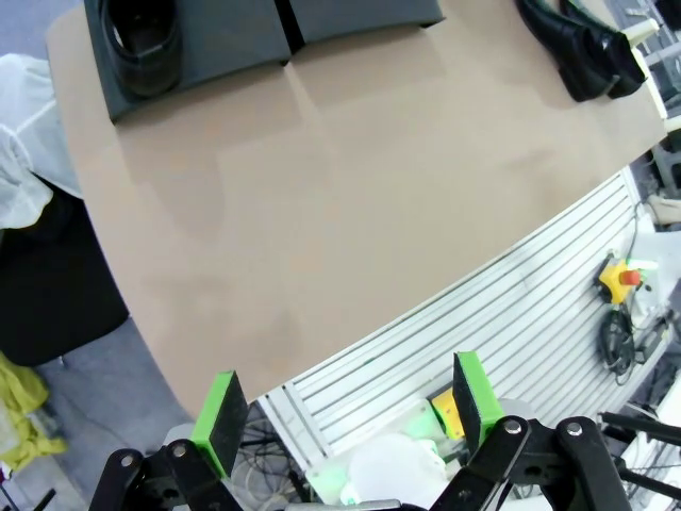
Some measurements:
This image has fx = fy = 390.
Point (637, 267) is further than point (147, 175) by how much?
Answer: It's 0.345 metres deeper.
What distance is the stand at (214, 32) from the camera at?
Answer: Close to 0.353 metres.
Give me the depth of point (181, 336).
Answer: 0.407 metres or so.
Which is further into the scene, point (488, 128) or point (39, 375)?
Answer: Point (39, 375), I'd say.
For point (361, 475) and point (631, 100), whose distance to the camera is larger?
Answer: Point (631, 100) lies farther out.
